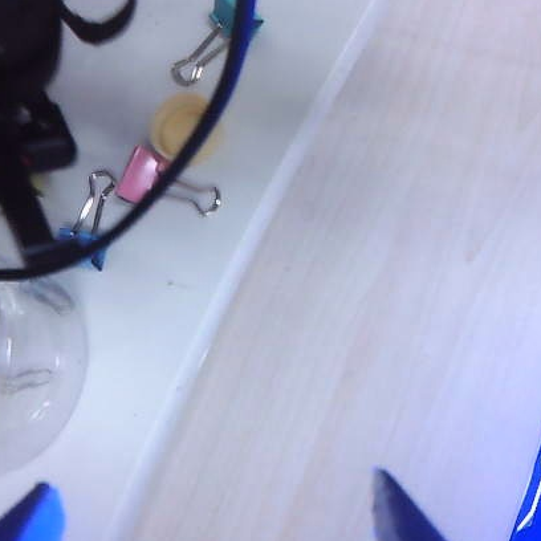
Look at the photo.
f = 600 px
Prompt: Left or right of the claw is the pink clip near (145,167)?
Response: left

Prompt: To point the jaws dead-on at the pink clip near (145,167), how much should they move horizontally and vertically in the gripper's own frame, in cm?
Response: 5.3 cm to the left / 2.4 cm down

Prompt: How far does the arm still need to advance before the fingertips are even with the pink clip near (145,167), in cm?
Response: 20.5 cm

